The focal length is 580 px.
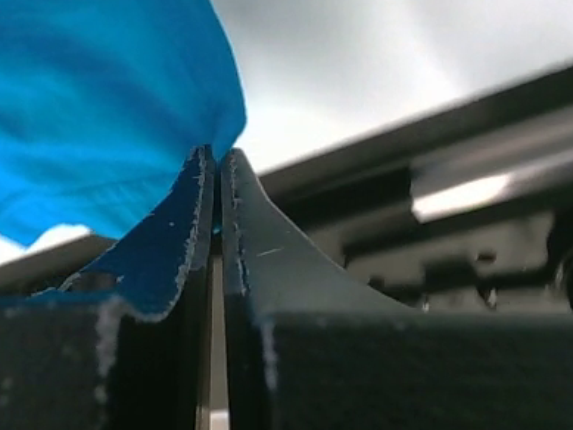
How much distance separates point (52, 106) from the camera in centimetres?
15.9

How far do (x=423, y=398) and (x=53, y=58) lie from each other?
146 mm

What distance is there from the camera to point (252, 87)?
15.5cm

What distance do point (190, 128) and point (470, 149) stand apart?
0.253ft

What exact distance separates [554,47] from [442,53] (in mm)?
25

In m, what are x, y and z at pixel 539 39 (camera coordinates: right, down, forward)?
(0.059, -0.041, 0.139)

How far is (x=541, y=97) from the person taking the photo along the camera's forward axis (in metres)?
0.15

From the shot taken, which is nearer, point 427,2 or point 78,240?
point 427,2

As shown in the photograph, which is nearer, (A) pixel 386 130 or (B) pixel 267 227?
(B) pixel 267 227

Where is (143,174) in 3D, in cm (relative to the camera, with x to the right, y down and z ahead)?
(-4.3, -1.2, 17.1)

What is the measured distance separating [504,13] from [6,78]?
131mm

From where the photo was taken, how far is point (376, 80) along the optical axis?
0.489 feet

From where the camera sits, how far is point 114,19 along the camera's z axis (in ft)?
0.47

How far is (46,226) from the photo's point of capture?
0.19 metres

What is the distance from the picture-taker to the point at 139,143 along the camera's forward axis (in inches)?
6.44

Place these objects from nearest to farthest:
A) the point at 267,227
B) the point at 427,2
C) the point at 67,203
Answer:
the point at 267,227 → the point at 427,2 → the point at 67,203

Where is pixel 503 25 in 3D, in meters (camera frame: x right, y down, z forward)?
(0.050, -0.044, 0.138)

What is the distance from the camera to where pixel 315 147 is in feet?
0.54

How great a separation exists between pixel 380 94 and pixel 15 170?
0.11 meters

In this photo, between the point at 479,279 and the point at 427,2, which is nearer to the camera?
the point at 427,2

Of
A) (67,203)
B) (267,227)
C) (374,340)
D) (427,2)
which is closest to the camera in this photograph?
(374,340)

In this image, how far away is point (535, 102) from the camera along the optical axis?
150 mm

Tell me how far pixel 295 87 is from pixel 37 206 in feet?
0.32
